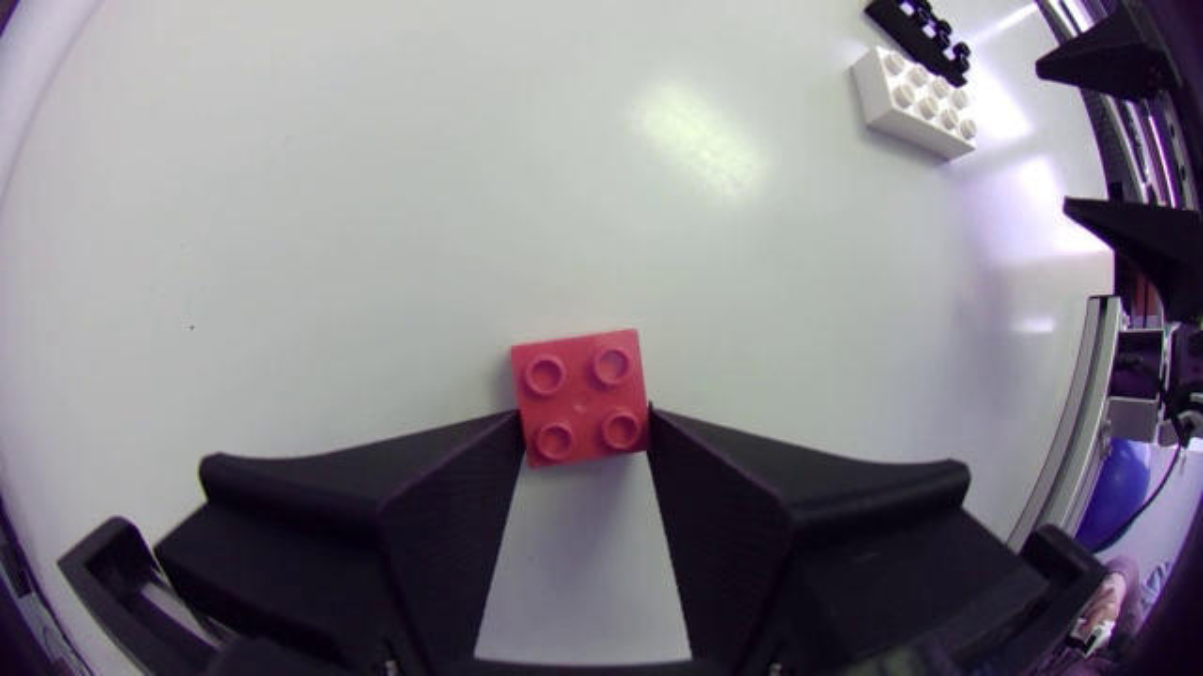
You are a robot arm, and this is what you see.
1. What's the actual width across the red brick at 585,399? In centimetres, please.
It's about 3.0 cm across.
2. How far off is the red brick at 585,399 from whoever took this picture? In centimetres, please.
Around 9.7 cm.
